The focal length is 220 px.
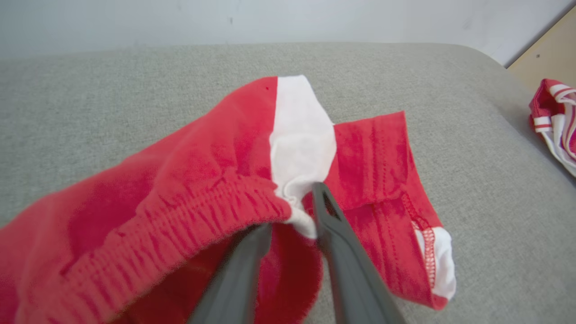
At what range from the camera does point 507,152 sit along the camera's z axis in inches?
8.28

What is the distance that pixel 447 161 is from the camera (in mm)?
180

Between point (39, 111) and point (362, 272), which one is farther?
point (39, 111)

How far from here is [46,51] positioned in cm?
36.3

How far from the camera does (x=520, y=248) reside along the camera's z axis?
0.15 metres

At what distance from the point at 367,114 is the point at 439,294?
5.44 inches

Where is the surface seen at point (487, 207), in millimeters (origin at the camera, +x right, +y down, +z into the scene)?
(151, 40, 161)

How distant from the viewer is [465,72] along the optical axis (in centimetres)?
30.7

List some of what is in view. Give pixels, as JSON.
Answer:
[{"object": "jersey", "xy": [551, 113]}]

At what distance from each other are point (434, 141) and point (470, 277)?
0.11 m

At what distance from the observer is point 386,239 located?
0.347 ft

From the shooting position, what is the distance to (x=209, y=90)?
17.8 centimetres

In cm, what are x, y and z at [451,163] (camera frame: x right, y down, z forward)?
(13.7, 0.8, 18.0)

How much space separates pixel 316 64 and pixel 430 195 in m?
0.17

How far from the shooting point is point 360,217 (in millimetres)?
114

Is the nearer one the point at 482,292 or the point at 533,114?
the point at 482,292

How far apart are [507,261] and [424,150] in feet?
0.30

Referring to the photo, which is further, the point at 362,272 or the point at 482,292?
the point at 482,292
